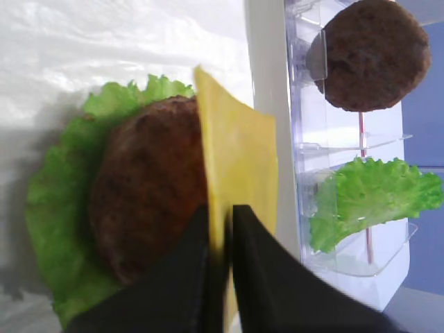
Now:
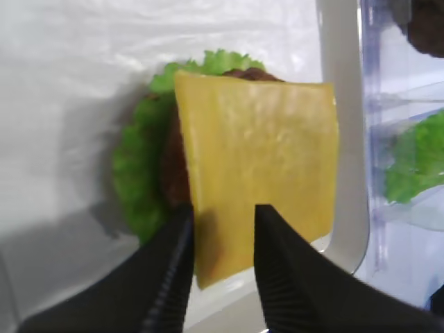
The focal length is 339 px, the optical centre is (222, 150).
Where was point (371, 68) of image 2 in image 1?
[294, 119]
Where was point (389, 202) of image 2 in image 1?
[315, 252]
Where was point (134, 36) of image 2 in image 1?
[67, 53]
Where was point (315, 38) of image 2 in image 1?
[248, 85]
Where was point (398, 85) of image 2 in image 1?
[317, 137]
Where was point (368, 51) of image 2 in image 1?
[292, 104]
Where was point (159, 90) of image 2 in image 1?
[95, 111]
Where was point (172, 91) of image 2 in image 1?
[110, 113]
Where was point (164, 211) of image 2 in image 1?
[90, 256]
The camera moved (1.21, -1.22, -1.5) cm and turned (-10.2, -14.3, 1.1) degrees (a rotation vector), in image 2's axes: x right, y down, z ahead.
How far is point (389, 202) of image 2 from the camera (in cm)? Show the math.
In image 1: (315, 252)
Lens distortion: small
With the camera's turn undone = (315, 252) rotated by (10.2, 14.3, -1.1) degrees = (411, 193)
Parallax in x = 411 - 389 = 22 px
Pixels from centre = 411 - 222 = 189 px
Depth = (focal length · move right - pixels from centre · move ahead) / parallax = (339 · 1.21 - 189 · (-1.5)) / 22 = (410.19 - (-283.5)) / 22 = 693.69 / 22 = 31.5 cm
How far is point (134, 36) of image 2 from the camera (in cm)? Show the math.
In image 1: (67, 53)
Lens distortion: small
With the camera's turn undone = (67, 53) rotated by (10.2, 14.3, -1.1) degrees = (152, -4)
Parallax in y = -4 - 36 = -40 px
Pixels from centre = -4 - 150 = -154 px
Depth = (focal length · move down - pixels from centre · move ahead) / parallax = (339 · (-1.22) - (-154) · (-1.5)) / (-40) = (-413.58 - 231) / (-40) = -644.58 / (-40) = 16.1 cm
